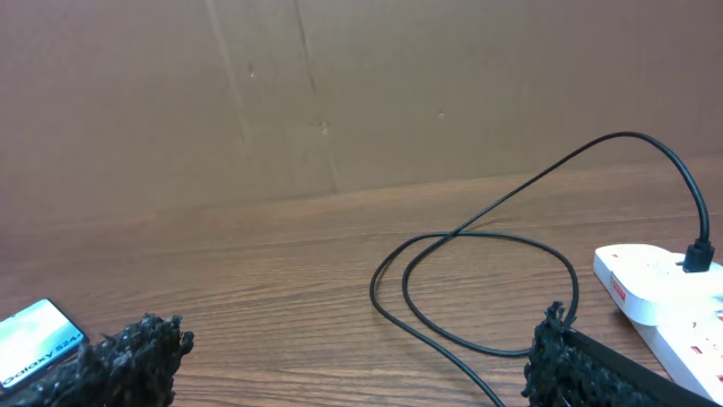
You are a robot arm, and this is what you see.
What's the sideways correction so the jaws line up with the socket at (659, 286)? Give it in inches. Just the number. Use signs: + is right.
8.4
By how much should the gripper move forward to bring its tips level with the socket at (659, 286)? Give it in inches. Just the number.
5.6
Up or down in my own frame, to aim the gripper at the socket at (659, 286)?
down
